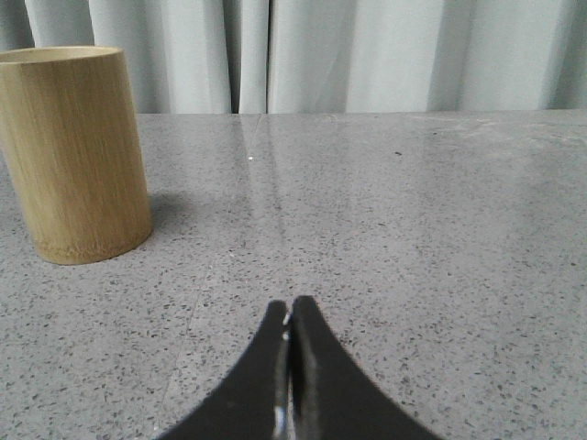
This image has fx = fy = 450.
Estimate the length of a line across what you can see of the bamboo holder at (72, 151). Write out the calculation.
Actual size ~ 14.9 cm
Edges: (55, 47), (88, 263)
Size in pixels = sqrt((88 - 55)**2 + (263 - 47)**2) = 219 px
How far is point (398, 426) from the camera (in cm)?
6.2
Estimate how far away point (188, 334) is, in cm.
23.6
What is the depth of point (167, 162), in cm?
48.0
